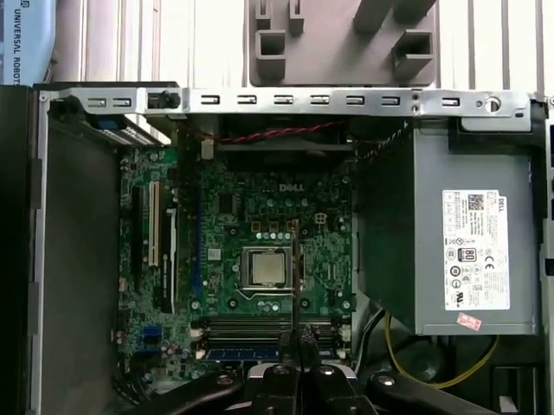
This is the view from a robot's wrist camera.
Q1. Roughly how far is the spot at pixel (454, 155) from the spot at pixel (415, 22) in the actual scene? [inches] Tell me briefly.
A1. My estimate is 9.4 inches.

Q2. What's the distance between the spot at pixel (157, 137) and the spot at pixel (183, 150)? [inches] Tell me briefly.
A2. approx 1.8 inches

Q3. Distance of the spot at pixel (190, 256) from the lens? [inches] Tell me briefly.
A3. It's roughly 12.8 inches from the lens.

Q4. Which is the closer of the two, the spot at pixel (519, 369) or the spot at pixel (237, 26)? Tell me briefly.
A4. Closer: the spot at pixel (519, 369)

Q5. How far away does the spot at pixel (454, 155) sit from the point where this was shot? [inches] Tell me briefly.
A5. It's 8.8 inches away.

Q6. Can you estimate how far the spot at pixel (237, 26) is from the spot at pixel (519, 369)? [inches] Tell me briefly.
A6. My estimate is 15.9 inches.

Q7. Guess how far the spot at pixel (183, 150) is from the lens. [inches] Tell me briefly.
A7. It's roughly 12.0 inches from the lens.

